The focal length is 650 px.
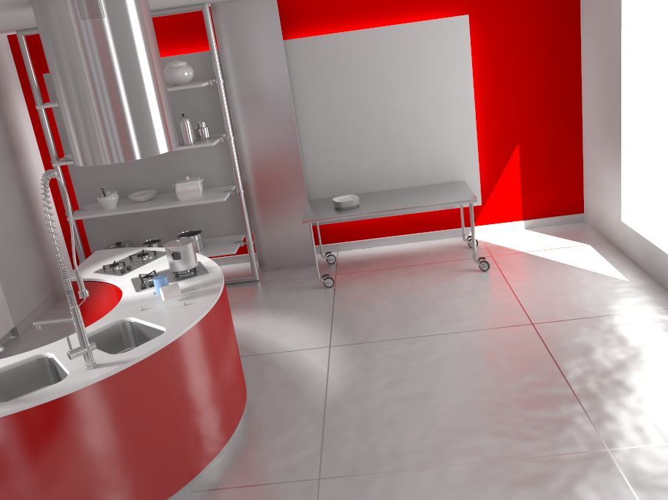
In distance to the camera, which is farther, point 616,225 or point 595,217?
point 595,217

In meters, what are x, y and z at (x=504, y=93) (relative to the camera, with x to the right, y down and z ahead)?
(1.68, -1.54, 6.34)

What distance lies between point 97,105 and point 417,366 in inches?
102

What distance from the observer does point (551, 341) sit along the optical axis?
4442 millimetres

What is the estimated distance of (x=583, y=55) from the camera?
614cm

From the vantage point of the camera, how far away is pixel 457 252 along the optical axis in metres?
6.37

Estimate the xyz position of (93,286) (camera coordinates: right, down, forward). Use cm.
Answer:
(-160, 24, 435)

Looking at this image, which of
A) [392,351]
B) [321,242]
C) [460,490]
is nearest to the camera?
[460,490]

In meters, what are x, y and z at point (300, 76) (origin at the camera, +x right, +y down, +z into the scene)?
(-0.32, -1.63, 6.06)

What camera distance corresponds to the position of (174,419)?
3.29 meters

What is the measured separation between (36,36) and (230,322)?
412 cm

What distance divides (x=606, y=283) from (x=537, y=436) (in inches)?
85.6

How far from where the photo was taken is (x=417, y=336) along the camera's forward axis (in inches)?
189

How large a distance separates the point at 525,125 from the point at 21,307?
5.12 m

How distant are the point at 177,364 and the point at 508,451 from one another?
70.0 inches

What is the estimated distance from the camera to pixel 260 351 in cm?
493

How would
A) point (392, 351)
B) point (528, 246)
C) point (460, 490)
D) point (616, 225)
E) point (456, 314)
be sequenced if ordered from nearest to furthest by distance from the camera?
point (460, 490) → point (392, 351) → point (456, 314) → point (616, 225) → point (528, 246)

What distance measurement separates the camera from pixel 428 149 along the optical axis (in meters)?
6.25

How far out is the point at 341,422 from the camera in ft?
12.7

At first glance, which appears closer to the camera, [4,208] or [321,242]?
[4,208]

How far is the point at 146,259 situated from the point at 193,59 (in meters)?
2.38

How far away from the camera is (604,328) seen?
4.53 m

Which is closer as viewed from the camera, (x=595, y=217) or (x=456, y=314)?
(x=456, y=314)
